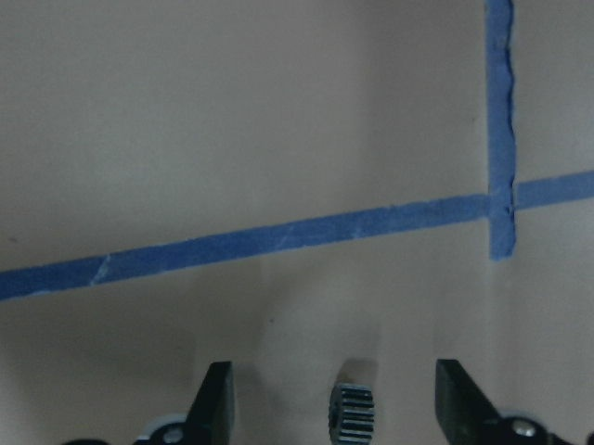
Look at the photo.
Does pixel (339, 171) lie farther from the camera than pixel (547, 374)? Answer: No
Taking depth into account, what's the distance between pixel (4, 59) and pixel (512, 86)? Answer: 157 mm
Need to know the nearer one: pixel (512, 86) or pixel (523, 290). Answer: Pixel (512, 86)
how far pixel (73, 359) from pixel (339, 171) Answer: 115 mm
